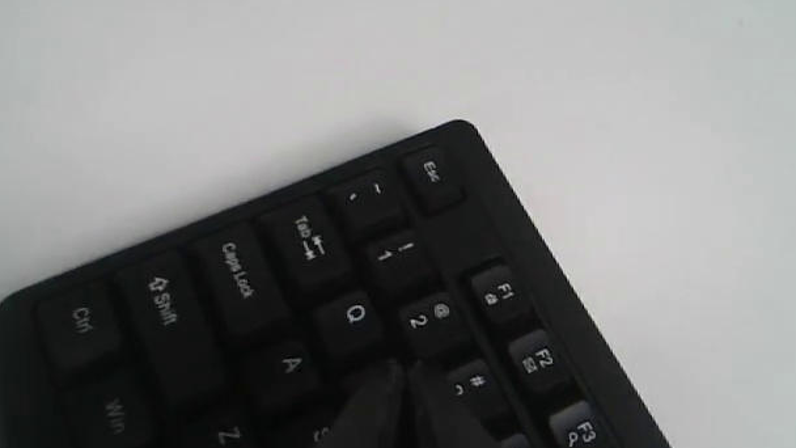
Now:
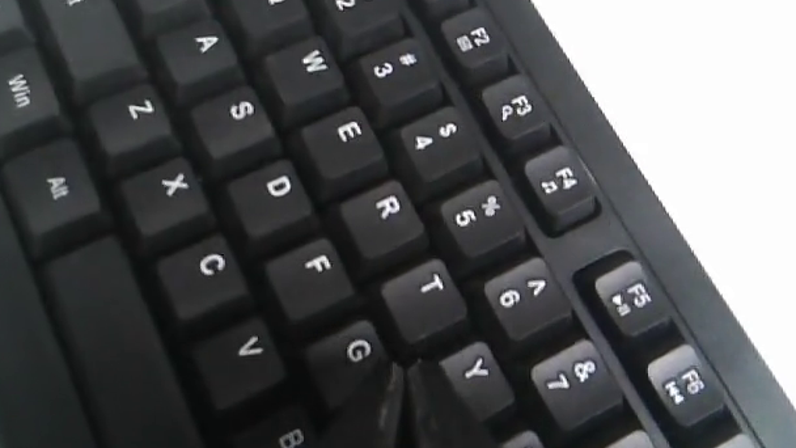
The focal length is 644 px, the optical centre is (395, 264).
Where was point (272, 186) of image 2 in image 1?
out of view
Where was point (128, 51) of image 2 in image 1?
[219, 373]
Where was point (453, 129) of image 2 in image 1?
out of view
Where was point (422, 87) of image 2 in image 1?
[491, 408]
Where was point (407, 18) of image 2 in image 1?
[474, 334]
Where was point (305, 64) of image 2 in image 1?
hidden
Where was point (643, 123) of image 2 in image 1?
[691, 410]
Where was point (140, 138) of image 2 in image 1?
out of view
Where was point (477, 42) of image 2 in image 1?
[540, 362]
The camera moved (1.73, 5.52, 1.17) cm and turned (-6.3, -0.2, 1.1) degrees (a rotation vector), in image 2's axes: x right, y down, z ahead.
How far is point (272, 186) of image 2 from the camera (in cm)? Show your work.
In image 1: out of view, so can't triangulate
Depth ≈ 13.4 cm
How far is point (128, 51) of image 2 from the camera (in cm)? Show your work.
In image 1: (219, 373)
Lens distortion: small
Corrected for the turn = (219, 373) rotated by (6.3, 0.2, -1.1) degrees = (225, 304)
Parallax in y = 304 - 51 = 253 px
Pixels from centre = 304 - 264 = 40 px
Depth = (focal length × move down - pixels from centre × move ahead) / parallax = (644 × 5.52 - 40 × 1.17) / 253 = (3554.88 - 46.8) / 253 = 3508.08 / 253 = 13.9 cm
